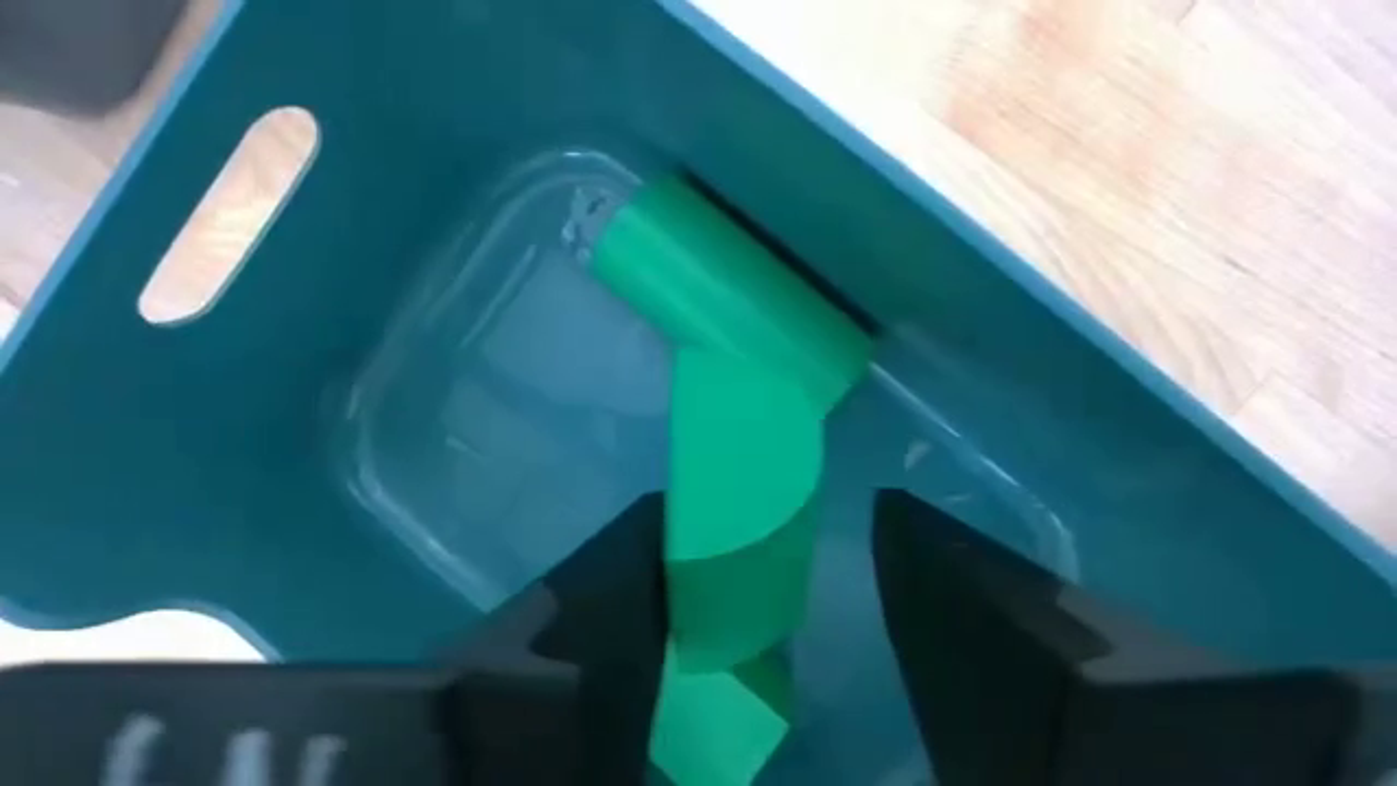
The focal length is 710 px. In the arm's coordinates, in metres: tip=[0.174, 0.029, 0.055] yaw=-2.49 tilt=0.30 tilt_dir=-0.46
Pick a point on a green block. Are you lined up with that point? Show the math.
Green block: at (743, 516)
Going straight down, the gripper lands at: (781, 445)
Error right in the picture ≈ -0.002 m
Error up in the picture ≈ 0.008 m, ignoring height (the point only appears below the landing spot because of the viewpoint)
Picture right, in the arm's axes = (cos(yaw), sin(yaw)) = (cos(-2.49), sin(-2.49)) = (-0.795, -0.606)
Picture up, in the arm's axes = (-sin(yaw), cos(yaw)) = (0.606, -0.795)
Move = error right × picture right + error up × picture up = -0.002 × (-0.795, -0.606) + 0.008 × (0.606, -0.795) = (0.006, -0.005) m
Target = tip + move = (0.174, 0.029) + (0.006, -0.005) = (0.180, 0.024) m
Distance to move = √(0.006² + (-0.005)²) = 0.008 m
Lined up (within 0.02 m)? 0.008 < 0.02, so yes
